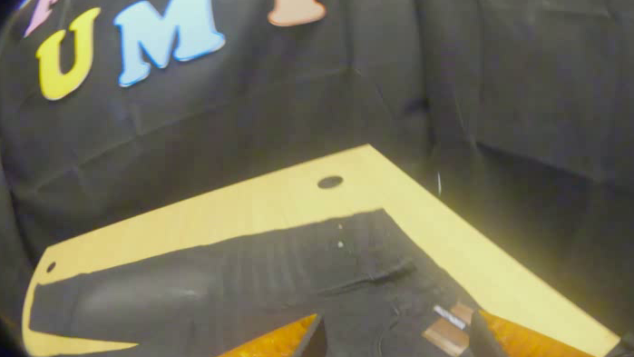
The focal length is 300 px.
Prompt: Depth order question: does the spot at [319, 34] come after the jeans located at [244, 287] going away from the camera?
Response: yes

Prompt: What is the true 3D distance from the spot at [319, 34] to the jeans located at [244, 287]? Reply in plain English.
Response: The straight-line distance between the spot at [319, 34] and the jeans located at [244, 287] is 27.5 in.

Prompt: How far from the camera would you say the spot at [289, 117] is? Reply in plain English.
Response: From the lens, the spot at [289, 117] is about 31.7 in away.

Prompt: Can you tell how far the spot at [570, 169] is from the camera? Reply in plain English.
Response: The spot at [570, 169] is at a depth of 16.5 in.

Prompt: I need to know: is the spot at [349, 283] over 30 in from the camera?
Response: no

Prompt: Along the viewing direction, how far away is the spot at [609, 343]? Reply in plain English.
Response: Seen from the camera, the spot at [609, 343] lies at a depth of 5.2 in.

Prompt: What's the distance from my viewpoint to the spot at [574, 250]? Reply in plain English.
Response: The spot at [574, 250] appears at a camera distance of 17.2 in.

